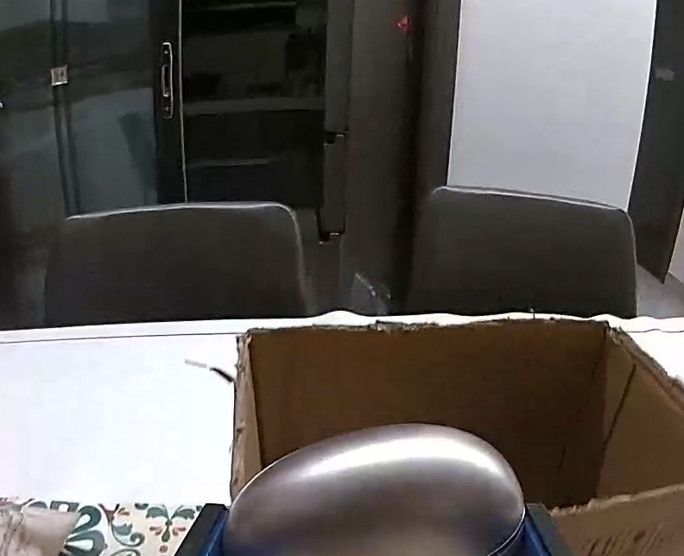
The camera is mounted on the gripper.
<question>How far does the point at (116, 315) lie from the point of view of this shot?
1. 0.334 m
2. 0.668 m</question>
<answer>2</answer>
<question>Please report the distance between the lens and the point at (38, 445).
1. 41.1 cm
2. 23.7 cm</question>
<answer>1</answer>
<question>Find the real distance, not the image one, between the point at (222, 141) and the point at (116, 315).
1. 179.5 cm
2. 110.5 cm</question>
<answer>2</answer>
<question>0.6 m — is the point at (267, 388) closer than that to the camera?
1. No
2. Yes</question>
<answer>2</answer>
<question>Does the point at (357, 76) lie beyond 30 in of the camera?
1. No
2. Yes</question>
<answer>2</answer>
